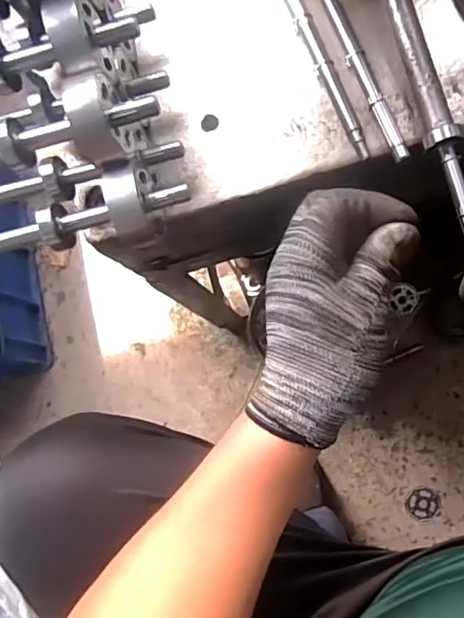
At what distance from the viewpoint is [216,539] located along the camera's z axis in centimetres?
30.2

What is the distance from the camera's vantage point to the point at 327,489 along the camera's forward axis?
2.488 feet

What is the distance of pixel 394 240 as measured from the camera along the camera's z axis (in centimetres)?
29.8

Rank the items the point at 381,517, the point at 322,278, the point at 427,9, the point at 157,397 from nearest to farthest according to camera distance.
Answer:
the point at 322,278 < the point at 427,9 < the point at 381,517 < the point at 157,397

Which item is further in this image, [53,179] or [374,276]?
[53,179]

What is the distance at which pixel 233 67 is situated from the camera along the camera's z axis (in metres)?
0.448

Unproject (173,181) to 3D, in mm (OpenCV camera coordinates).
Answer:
(-40, -94, 437)

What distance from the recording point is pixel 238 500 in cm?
30.5

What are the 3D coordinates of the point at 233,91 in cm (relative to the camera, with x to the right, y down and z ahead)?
(0.6, -16.6, 44.4)

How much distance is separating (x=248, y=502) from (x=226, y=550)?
0.095ft

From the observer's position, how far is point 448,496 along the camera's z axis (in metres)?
0.741

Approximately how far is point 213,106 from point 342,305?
0.752 feet

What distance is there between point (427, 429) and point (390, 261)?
546mm

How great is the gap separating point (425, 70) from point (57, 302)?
709mm

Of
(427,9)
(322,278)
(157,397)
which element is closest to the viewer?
(322,278)

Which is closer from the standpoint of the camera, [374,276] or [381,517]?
[374,276]

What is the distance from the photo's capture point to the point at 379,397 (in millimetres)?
791

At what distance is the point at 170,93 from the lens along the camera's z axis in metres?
0.452

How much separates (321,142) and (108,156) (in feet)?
0.513

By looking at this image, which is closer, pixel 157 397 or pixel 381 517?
pixel 381 517

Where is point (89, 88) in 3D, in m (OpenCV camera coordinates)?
(-0.078, -0.125, 0.344)

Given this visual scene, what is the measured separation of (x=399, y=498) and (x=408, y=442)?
0.082 m

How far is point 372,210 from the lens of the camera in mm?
304
